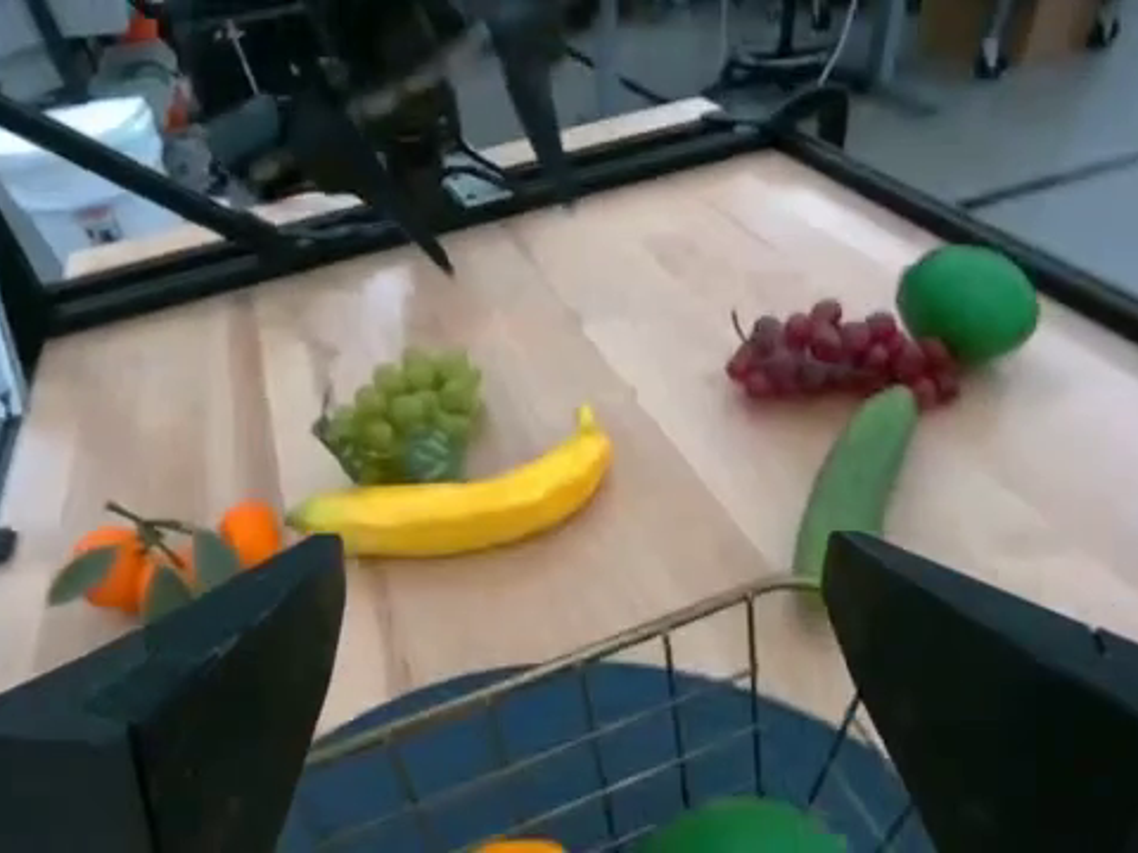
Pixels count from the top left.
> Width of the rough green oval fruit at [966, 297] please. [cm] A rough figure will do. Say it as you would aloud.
Eight centimetres.
